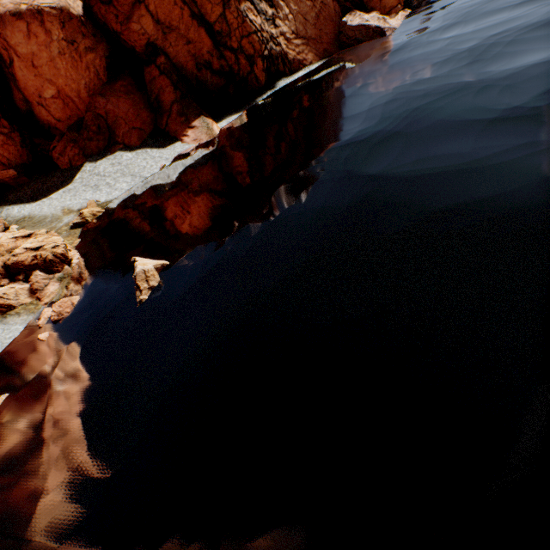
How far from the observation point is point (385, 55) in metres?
25.2

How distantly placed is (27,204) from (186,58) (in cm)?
2228

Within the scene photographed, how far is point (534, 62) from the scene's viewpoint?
1478cm

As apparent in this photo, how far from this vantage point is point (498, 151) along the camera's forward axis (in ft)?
36.0

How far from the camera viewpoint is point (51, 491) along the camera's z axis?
7.79m

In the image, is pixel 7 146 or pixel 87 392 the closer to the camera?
pixel 87 392

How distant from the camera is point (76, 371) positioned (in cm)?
1083

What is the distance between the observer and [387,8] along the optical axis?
36375 millimetres

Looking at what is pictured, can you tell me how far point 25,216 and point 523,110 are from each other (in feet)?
124

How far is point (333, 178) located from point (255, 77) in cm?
2427

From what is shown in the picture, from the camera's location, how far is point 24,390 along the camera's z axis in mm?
11141

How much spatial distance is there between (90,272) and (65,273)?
212 centimetres

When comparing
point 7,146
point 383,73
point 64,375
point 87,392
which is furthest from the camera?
point 7,146

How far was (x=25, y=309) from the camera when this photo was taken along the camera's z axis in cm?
1539

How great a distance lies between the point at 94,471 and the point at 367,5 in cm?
5217

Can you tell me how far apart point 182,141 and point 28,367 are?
2304 centimetres

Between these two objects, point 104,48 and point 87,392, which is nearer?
point 87,392

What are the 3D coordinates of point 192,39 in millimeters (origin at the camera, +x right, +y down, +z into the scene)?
(-8370, -23971, 28047)

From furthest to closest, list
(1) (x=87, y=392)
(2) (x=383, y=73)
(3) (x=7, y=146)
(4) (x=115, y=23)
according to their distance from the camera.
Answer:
1. (3) (x=7, y=146)
2. (4) (x=115, y=23)
3. (2) (x=383, y=73)
4. (1) (x=87, y=392)

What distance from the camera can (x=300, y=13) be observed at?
103 ft

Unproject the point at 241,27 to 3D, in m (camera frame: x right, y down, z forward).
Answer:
(-3.48, -25.35, 28.22)

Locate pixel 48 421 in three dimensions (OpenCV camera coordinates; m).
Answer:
(-7.89, 5.11, 9.59)

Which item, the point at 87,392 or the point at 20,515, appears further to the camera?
the point at 87,392
